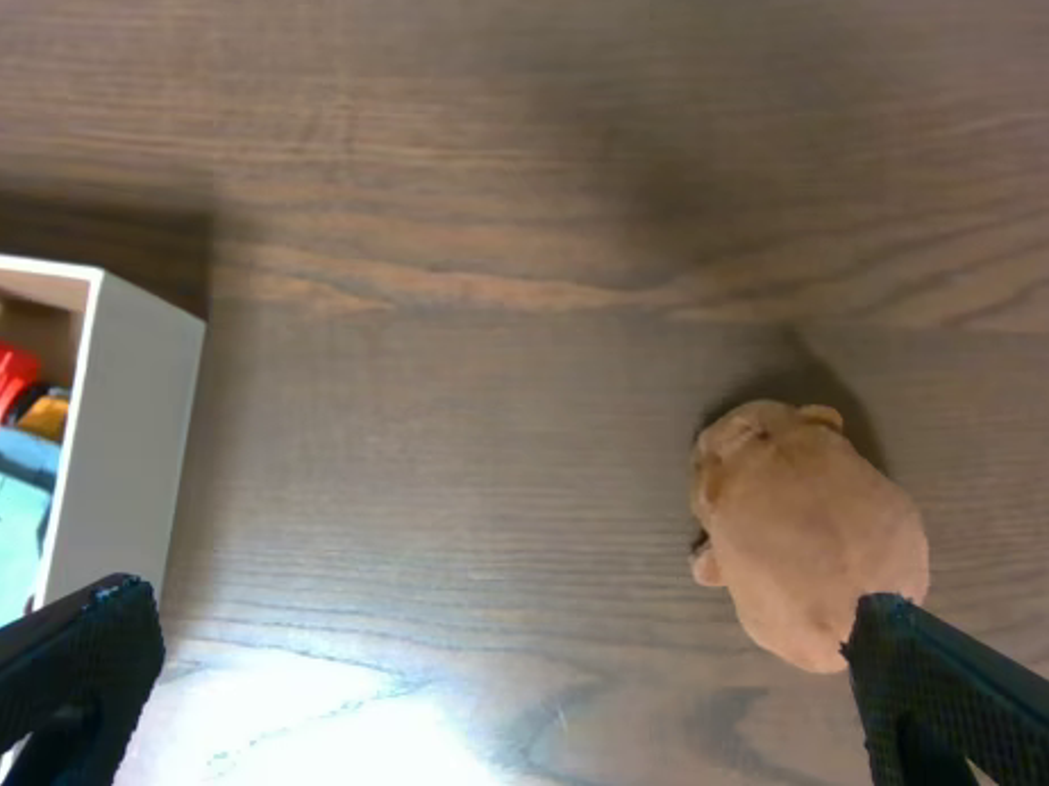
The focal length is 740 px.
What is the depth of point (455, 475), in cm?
36.8
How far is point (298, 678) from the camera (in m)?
0.355
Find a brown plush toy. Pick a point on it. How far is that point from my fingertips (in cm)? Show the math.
Where the fingertips would meet: pixel (495, 644), depth ≈ 9.5 cm
Brown plush toy: pixel (809, 521), depth ≈ 28.7 cm
Forward = object depth - fingertip depth = 28.7 - 9.5 = 19.2 cm
Right of the fingertips ≈ 12.2 cm
Down from the fingertips ≈ 2.3 cm
Total distance = √(forward² + right² + down²) = √(19.2² + 12.2² + 2.3²) = 22.9 cm
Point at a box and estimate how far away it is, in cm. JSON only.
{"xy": [112, 339], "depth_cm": 28.9}
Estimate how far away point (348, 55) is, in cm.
39.8
